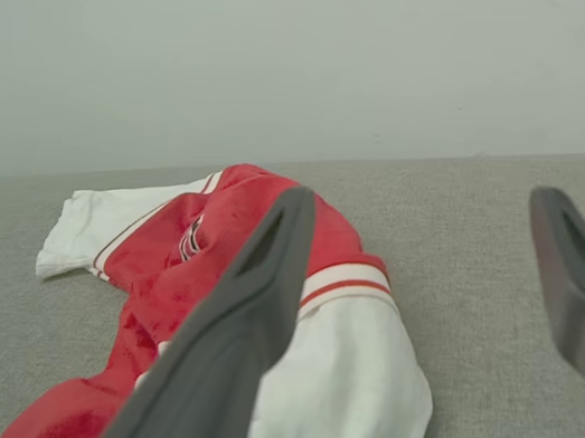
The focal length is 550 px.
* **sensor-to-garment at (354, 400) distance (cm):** 21
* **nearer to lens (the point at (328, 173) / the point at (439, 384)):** point at (439, 384)
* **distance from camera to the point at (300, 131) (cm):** 72
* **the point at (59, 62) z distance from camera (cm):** 77
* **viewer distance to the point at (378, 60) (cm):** 63
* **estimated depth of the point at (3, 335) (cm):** 36
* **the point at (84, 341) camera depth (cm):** 34
